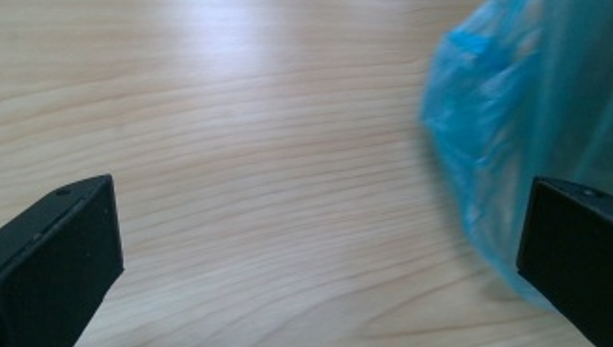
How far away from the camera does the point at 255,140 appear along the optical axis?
17.3 cm

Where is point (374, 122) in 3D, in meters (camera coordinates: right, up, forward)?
(0.032, 0.025, 0.195)

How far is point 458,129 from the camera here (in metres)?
0.178

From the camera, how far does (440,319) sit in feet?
0.458

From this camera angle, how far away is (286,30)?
23.0cm

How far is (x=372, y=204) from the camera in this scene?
165 mm

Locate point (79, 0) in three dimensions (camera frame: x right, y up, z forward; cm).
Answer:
(-12.3, 9.4, 21.0)

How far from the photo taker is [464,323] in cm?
14.1

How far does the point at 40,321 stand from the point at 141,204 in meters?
0.085

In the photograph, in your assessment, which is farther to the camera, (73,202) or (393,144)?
(393,144)

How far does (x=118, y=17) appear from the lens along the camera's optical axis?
20.8 cm

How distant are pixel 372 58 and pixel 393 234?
0.113 metres

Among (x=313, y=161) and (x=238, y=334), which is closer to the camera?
(x=238, y=334)

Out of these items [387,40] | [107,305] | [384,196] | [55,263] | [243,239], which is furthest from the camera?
[387,40]

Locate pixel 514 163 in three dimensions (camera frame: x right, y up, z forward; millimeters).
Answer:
(80, 4, 160)

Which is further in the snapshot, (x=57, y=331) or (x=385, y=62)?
(x=385, y=62)

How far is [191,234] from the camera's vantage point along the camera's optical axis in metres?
0.141

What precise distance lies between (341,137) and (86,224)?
0.127m

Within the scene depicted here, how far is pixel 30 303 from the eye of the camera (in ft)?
0.195

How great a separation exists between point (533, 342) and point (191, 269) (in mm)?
117

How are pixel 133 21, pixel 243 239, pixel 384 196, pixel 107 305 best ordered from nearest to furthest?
pixel 107 305 → pixel 243 239 → pixel 384 196 → pixel 133 21

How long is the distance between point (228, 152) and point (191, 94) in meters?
0.038

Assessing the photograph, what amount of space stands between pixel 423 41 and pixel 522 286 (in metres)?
0.156
